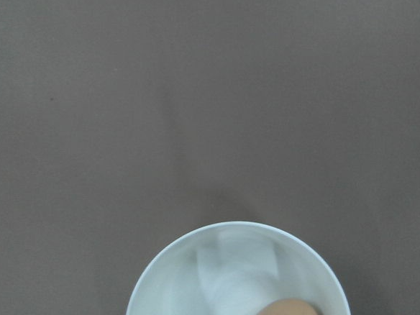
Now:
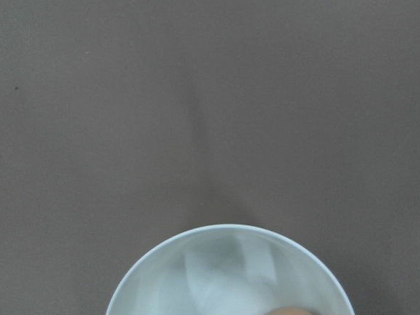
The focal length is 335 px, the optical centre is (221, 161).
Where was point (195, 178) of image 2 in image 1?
[207, 182]
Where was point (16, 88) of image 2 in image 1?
[51, 98]
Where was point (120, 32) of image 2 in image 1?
[145, 52]
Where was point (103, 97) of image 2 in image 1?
[129, 109]
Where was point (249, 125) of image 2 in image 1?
[257, 136]
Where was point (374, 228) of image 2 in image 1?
[365, 230]
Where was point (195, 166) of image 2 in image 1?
[208, 171]
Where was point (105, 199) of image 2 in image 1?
[126, 199]
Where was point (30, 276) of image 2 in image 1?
[55, 268]
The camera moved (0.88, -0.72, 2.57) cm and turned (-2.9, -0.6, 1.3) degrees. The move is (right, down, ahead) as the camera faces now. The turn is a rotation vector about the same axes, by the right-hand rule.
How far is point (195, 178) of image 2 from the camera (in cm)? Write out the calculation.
Match in image 1: (207, 182)
Lens distortion: small
Without the rotation = (207, 182) rotated by (2.9, 0.6, -1.3) degrees = (211, 165)
Parallax in x = 211 − 195 = 16 px
Pixels from centre = 211 − 221 = -10 px
Depth = (focal length × move right − pixels from centre × move ahead) / parallax = (335 × 0.88 − (-10) × 2.57) / 16 = (294.8 − (-25.7)) / 16 = 320.5 / 16 = 20.0 cm
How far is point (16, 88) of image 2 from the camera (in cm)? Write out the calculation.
Match in image 1: (51, 98)
Lens distortion: small
Without the rotation = (51, 98) rotated by (2.9, 0.6, -1.3) degrees = (52, 85)
Parallax in x = 52 − 16 = 36 px
Pixels from centre = 52 − 221 = -169 px
Depth = (focal length × move right − pixels from centre × move ahead) / parallax = (335 × 0.88 − (-169) × 2.57) / 36 = (294.8 − (-434.33)) / 36 = 729.13 / 36 = 20.3 cm
